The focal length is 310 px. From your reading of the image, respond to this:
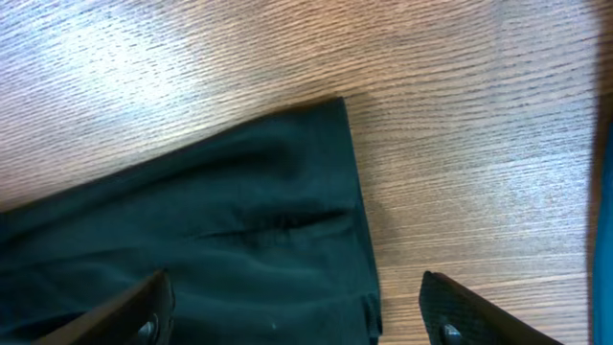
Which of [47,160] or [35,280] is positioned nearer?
[47,160]

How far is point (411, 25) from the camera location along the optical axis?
0.14 metres

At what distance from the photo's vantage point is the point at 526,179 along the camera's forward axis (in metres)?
0.17

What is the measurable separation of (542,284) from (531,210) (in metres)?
0.07

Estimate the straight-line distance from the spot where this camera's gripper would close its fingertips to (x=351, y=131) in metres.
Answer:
0.10

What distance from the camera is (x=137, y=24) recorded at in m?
0.15

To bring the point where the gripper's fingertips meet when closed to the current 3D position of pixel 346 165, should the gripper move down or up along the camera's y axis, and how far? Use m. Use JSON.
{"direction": "up", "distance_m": 0.038}

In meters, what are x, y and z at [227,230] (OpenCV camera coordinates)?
(-0.049, 0.038, 0.201)

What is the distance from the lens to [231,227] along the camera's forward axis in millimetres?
200

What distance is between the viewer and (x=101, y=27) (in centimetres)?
15.7

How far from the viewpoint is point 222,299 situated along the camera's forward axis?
0.740 feet

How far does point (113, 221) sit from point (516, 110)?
25.3cm

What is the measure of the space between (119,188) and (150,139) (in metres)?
0.05

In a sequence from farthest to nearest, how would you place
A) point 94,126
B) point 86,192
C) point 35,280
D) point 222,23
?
point 35,280, point 86,192, point 94,126, point 222,23

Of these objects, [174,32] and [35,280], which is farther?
[35,280]

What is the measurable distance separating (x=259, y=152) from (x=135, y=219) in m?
0.10

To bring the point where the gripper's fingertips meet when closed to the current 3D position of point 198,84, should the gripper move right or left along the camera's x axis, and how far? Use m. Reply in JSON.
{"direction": "left", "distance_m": 0.056}

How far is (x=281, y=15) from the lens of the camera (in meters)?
0.15

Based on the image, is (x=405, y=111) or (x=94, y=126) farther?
(x=94, y=126)

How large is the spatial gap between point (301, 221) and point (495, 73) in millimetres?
129

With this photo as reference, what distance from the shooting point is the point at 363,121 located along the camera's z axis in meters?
0.17

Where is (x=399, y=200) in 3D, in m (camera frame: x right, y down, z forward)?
(0.058, 0.018, 0.188)

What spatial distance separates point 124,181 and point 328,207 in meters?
0.13

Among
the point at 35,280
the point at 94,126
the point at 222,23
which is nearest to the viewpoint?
the point at 222,23

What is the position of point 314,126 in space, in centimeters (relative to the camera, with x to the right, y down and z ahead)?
(0.6, -2.4, 16.7)

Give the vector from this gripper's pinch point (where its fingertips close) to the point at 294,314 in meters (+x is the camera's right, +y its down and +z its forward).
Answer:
(-0.007, 0.073, 0.140)

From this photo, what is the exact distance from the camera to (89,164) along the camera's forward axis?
0.20 m
